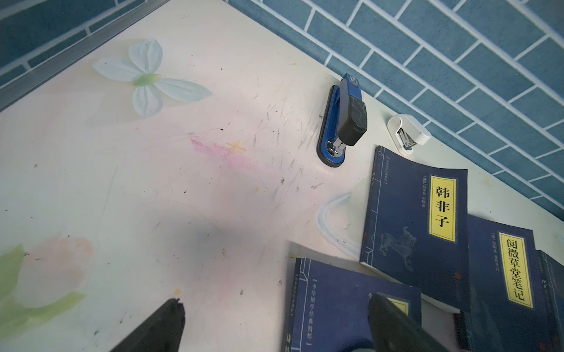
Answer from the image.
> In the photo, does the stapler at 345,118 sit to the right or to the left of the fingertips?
right
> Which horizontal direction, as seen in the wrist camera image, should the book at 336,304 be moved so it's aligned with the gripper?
left
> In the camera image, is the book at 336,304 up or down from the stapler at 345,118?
down
